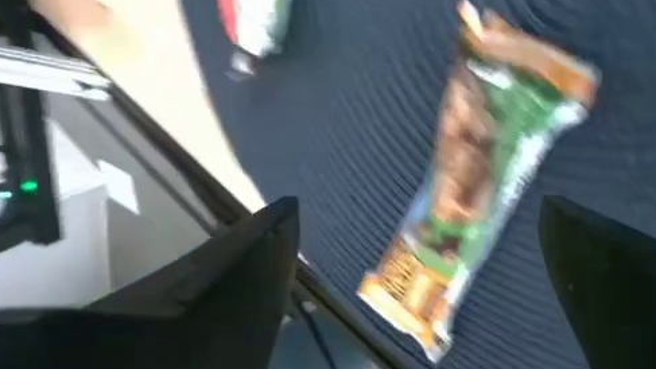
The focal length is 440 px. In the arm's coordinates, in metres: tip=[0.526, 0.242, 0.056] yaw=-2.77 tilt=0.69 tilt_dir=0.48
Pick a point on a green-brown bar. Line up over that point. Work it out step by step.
Green-brown bar: at (480, 183)
Going straight down, the gripper lands at: (491, 154)
Error right in the picture ≈ -0.002 m
Error up in the picture ≈ -0.011 m
Picture right, in the arm's axes = (cos(yaw), sin(yaw)) = (cos(-2.77), sin(-2.77)) = (-0.932, -0.363)
Picture up, in the arm's axes = (-sin(yaw), cos(yaw)) = (0.363, -0.932)
Move = error right × picture right + error up × picture up = -0.002 × (-0.932, -0.363) + (-0.011) × (0.363, -0.932) = (-0.002, 0.011) m
Goal = tip + move = (0.526, 0.242) + (-0.002, 0.011) = (0.524, 0.253) m
Distance to move = √((-0.002)² + 0.011²) = 0.011 m
Lined up before moving (within 0.02 m)? 0.011 < 0.02, so yes
